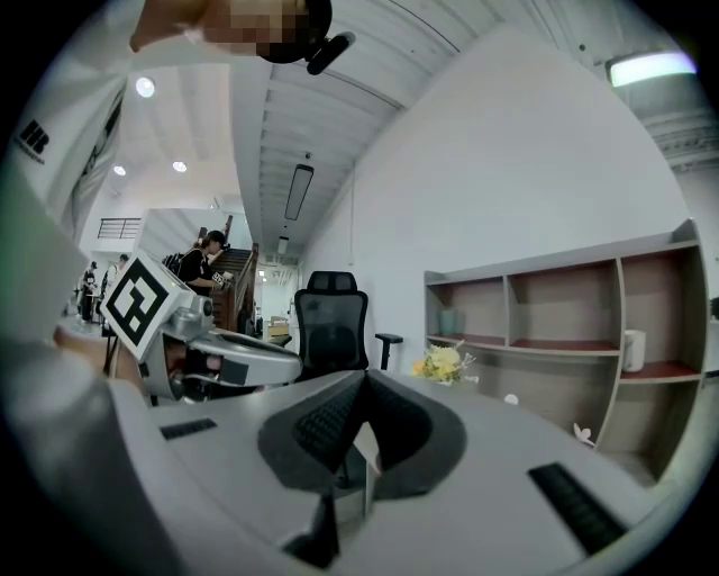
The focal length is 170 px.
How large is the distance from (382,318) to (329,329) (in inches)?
14.86

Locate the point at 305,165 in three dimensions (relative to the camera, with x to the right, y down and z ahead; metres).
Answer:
(-0.624, -1.263, 1.520)

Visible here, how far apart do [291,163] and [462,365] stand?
2.598 meters

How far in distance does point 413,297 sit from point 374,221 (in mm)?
764

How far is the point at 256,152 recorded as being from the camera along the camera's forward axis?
4.795 feet

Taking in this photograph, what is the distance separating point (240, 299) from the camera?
8.797ft

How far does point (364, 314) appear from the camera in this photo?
1246 millimetres

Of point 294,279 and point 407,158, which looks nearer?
point 407,158

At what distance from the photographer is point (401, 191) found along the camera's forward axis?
3.466ft

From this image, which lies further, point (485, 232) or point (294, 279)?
point (294, 279)

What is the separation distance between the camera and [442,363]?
43.9 cm

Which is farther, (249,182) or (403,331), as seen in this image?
(249,182)

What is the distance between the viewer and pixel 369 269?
1.367m

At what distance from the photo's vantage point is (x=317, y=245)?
312.7 cm

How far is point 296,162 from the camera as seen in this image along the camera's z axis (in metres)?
1.811

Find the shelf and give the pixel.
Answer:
(562, 311)

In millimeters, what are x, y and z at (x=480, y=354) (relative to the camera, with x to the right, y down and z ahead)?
(456, 274, 558)

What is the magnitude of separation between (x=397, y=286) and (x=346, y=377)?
983 mm
